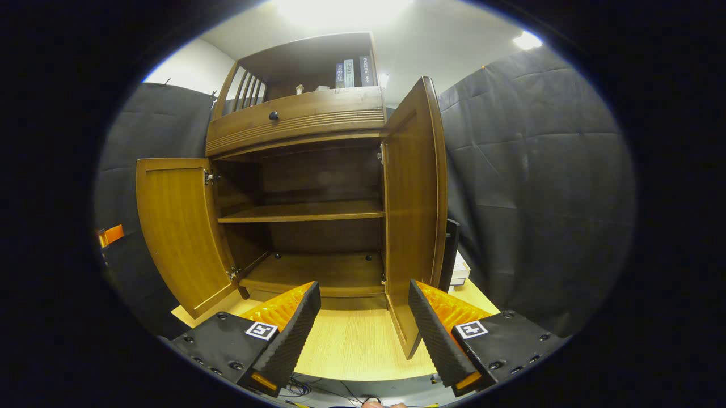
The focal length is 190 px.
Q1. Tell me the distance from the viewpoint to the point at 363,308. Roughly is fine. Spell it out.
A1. fifty-three centimetres

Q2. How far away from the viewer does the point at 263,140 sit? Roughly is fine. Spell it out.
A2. forty centimetres

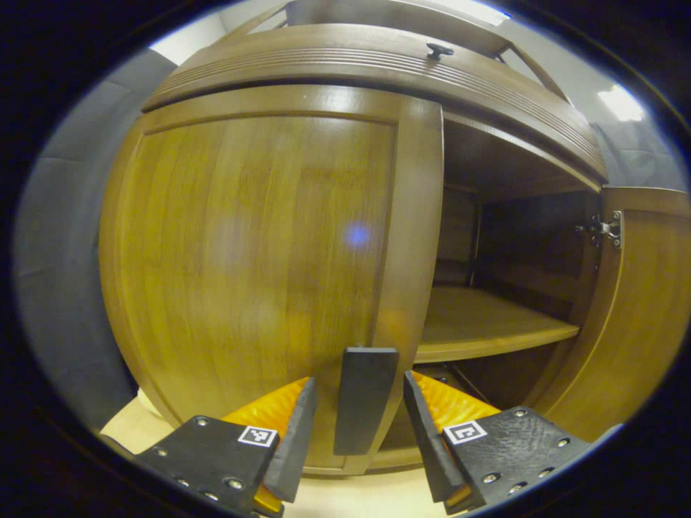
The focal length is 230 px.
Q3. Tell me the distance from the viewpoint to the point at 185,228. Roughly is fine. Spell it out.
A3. thirteen centimetres

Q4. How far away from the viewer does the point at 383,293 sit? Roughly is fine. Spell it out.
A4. fourteen centimetres

